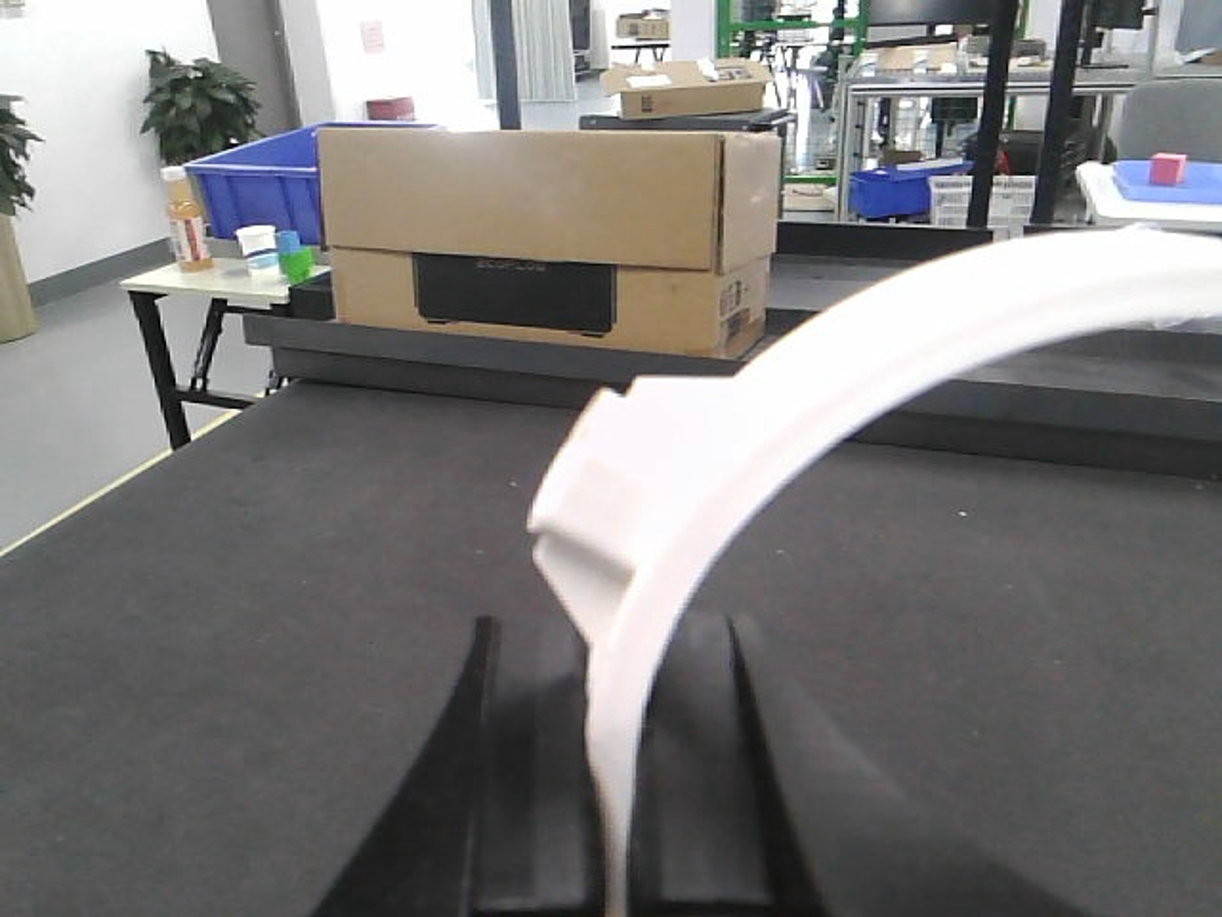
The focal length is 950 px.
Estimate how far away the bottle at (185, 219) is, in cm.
167.4
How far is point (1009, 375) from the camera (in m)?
1.00
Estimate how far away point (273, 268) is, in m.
1.70
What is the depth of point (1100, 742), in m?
0.57
